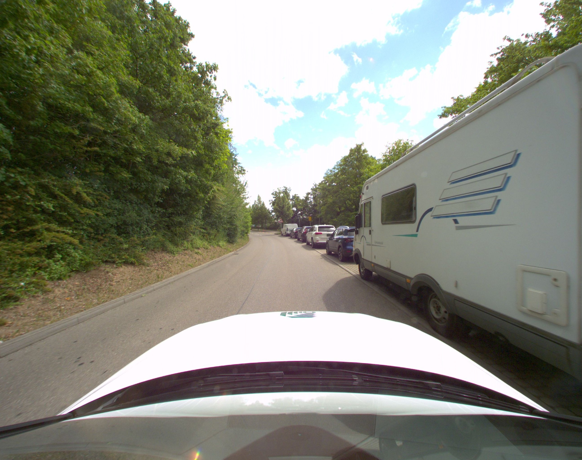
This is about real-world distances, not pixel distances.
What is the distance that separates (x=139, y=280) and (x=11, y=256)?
100 inches

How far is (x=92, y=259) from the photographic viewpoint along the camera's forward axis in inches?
209

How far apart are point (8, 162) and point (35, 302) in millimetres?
2540

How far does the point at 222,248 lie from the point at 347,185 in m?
19.8

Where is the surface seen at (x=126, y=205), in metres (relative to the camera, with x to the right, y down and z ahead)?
(-5.41, -0.75, 6.98)

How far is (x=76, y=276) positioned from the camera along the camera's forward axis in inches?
191

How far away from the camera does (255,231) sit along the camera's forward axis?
5854 centimetres

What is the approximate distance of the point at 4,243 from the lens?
3964 mm

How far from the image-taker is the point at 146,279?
6.11 metres

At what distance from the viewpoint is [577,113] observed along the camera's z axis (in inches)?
57.9

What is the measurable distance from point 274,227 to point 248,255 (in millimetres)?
45889

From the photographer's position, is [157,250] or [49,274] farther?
[157,250]

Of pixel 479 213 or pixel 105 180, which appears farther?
pixel 105 180

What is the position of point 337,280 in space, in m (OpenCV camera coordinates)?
(1.23, 1.49, 6.38)

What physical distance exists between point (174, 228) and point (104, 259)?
13.0 feet

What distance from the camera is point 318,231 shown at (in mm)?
15714

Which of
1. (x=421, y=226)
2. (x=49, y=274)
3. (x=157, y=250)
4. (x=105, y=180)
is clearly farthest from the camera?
(x=157, y=250)

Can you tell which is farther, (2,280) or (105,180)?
(105,180)

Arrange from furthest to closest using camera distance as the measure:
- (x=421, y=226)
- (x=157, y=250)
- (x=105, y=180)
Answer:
1. (x=157, y=250)
2. (x=105, y=180)
3. (x=421, y=226)

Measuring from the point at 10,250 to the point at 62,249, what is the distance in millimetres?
998

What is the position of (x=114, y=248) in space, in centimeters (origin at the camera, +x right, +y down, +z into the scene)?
(-510, 55, 614)

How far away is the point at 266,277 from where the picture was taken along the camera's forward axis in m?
7.24

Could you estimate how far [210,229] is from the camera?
1445cm
